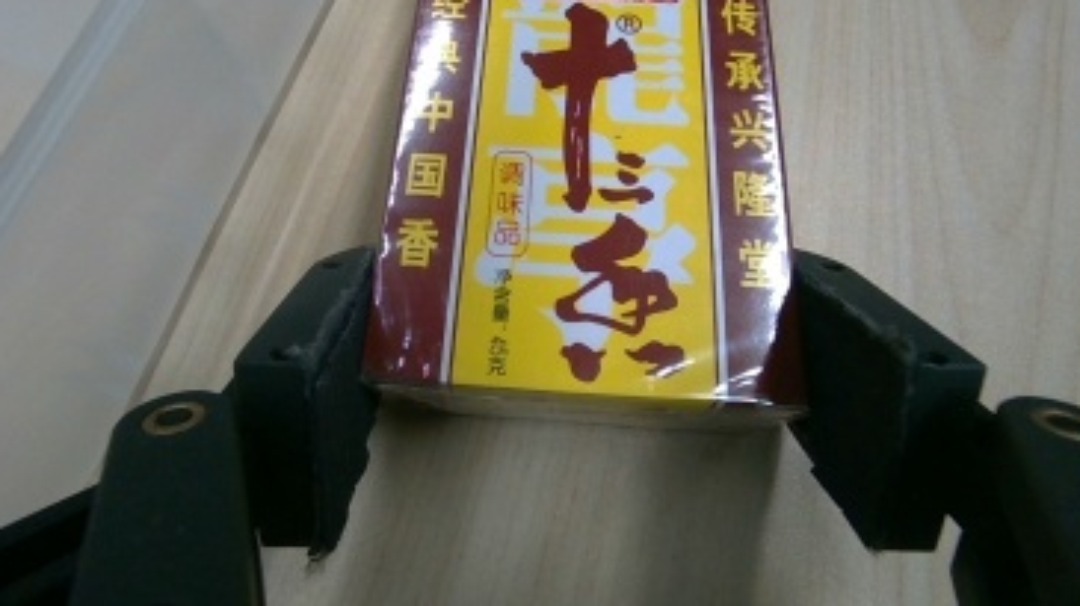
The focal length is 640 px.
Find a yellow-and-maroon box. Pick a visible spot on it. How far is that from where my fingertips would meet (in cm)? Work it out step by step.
Where the fingertips would meet: at (576, 288), depth ≈ 11.2 cm
Yellow-and-maroon box: at (581, 273), depth ≈ 7.9 cm
Forward = object depth − fingertip depth = 7.9 − 11.2 = -3.3 cm
Right of the fingertips ≈ -0.2 cm
Down from the fingertips ≈ -0.4 cm
Straight-line distance = √(forward² + right² + down²) = √((-3.3)² + (-0.2)² + (-0.4)²) = 3.3 cm
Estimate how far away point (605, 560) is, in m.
0.10
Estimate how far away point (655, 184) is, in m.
0.08
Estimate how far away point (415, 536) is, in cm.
9.8
